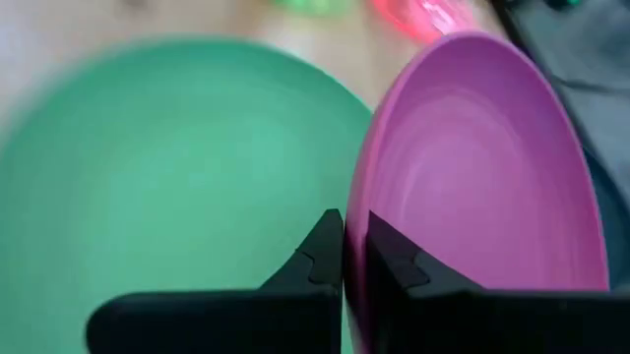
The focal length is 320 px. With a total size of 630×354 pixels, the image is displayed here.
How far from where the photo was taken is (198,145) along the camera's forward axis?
9.53 inches

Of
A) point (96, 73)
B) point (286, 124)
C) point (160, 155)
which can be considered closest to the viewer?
point (96, 73)

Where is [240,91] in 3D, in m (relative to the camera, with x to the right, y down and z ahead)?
(-0.062, -0.072, 0.266)

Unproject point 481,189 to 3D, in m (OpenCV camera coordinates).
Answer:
(0.075, 0.005, 0.145)

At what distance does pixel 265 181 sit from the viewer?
247 millimetres

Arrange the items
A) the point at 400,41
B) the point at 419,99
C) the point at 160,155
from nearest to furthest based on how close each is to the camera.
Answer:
the point at 419,99, the point at 160,155, the point at 400,41

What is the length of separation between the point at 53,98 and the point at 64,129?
0.057ft

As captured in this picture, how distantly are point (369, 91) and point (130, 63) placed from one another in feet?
0.715

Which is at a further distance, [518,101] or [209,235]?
[209,235]

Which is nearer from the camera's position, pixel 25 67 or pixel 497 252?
pixel 497 252

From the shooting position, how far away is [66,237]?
0.561ft

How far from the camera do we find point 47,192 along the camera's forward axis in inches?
6.80

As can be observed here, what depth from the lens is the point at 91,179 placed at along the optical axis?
7.53 inches

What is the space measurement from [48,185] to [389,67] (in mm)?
324

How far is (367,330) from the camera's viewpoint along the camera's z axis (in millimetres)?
83

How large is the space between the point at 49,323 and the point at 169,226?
0.248 feet

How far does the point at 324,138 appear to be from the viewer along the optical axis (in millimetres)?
275

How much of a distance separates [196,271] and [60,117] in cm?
12.0

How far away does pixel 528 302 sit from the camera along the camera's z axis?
36 mm

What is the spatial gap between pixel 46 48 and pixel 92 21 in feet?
0.152

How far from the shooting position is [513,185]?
154 millimetres

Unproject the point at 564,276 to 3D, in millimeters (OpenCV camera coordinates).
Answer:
(119, 47, 151)

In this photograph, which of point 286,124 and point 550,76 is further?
point 550,76
